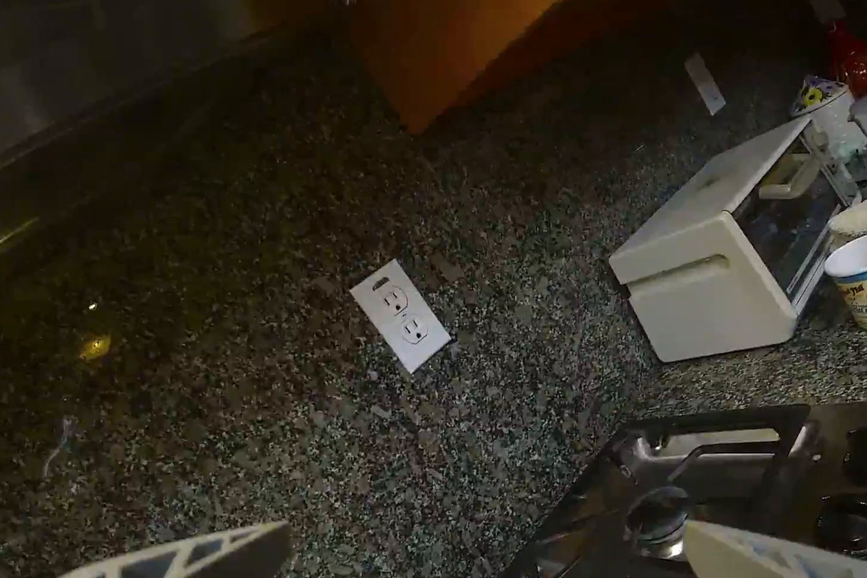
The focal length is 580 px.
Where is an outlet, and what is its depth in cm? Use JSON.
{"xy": [386, 296], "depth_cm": 63.5}
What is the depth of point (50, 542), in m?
0.438
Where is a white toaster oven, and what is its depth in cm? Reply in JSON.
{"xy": [718, 272], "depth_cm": 70.2}
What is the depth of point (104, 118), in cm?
47.4
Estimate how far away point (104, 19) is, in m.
0.405
